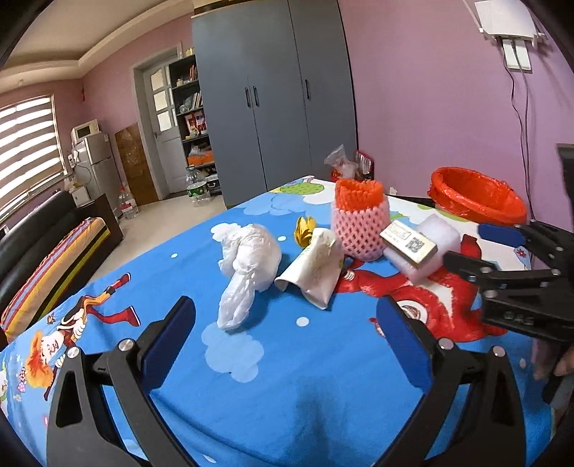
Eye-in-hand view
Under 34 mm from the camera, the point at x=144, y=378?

no

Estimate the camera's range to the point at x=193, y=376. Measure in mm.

164 mm

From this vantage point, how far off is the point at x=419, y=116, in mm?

713 mm

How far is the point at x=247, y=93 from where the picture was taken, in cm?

142.8 cm

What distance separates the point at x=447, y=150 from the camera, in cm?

59.9 cm

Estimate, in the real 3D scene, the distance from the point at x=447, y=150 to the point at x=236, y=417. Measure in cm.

90.9 cm

